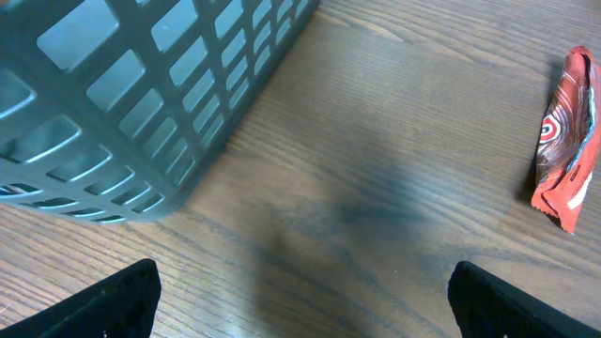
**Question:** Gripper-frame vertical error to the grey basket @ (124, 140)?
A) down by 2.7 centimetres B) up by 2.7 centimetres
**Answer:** B

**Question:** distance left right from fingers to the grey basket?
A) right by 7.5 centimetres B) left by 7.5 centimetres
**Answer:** B

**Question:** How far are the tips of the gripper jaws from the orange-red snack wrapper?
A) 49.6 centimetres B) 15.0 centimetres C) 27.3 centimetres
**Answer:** C

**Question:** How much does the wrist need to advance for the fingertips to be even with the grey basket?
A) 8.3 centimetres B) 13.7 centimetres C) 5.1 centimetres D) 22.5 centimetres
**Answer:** C

